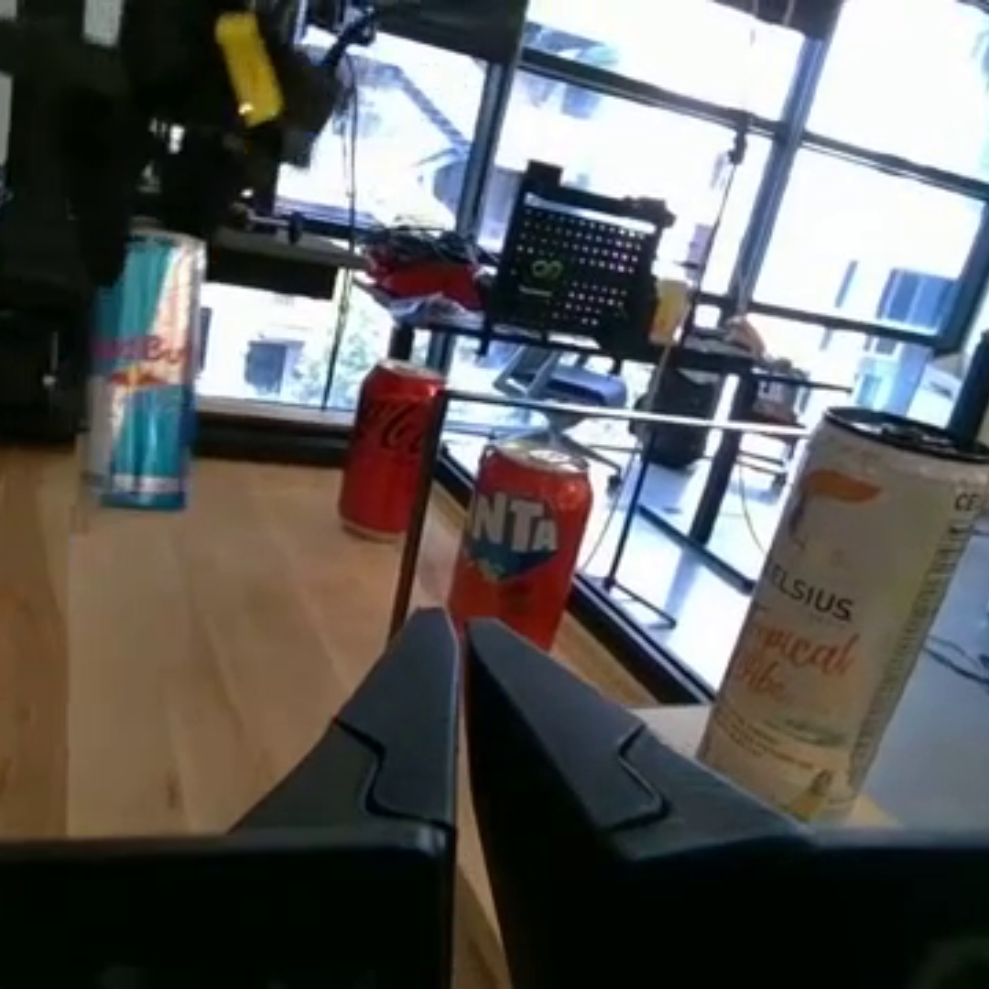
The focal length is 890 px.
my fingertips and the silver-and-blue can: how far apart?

About 35cm.

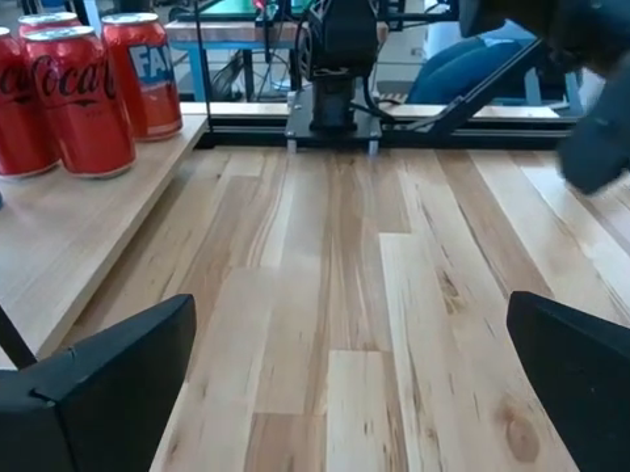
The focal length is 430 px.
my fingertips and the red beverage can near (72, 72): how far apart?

About 35cm.

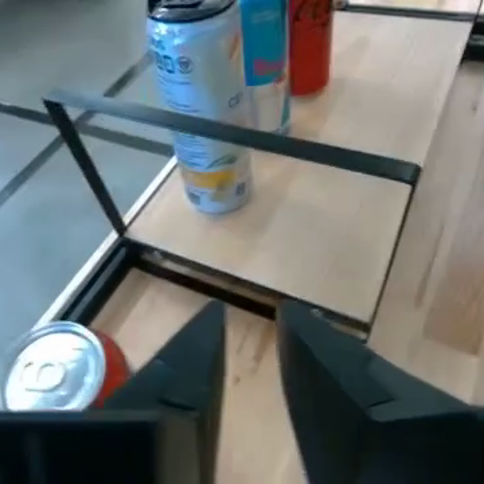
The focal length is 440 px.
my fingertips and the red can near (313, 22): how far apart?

About 35cm.

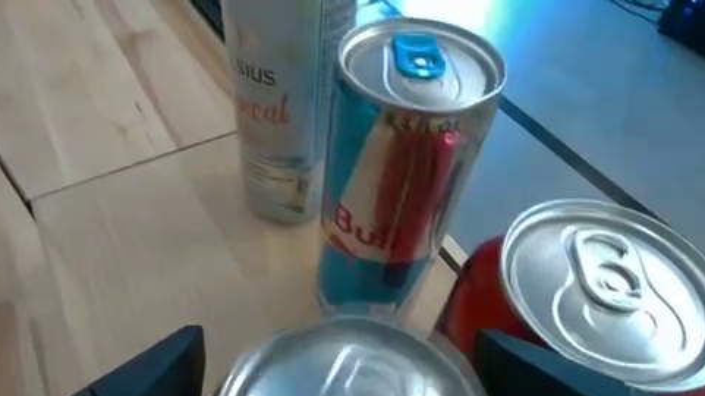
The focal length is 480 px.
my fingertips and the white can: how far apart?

About 13cm.

